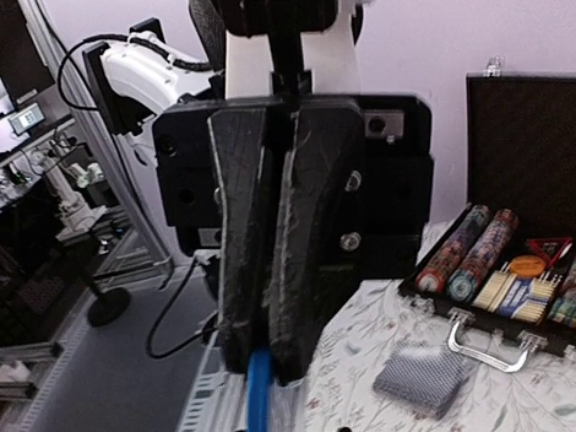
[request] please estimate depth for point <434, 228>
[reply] 0.670 m
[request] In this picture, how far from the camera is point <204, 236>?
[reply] 0.168 m
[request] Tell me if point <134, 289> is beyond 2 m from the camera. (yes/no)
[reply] no
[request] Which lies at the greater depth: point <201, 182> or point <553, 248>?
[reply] point <553, 248>
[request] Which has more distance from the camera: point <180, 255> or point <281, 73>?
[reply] point <180, 255>
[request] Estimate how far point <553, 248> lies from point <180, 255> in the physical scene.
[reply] 0.695 m
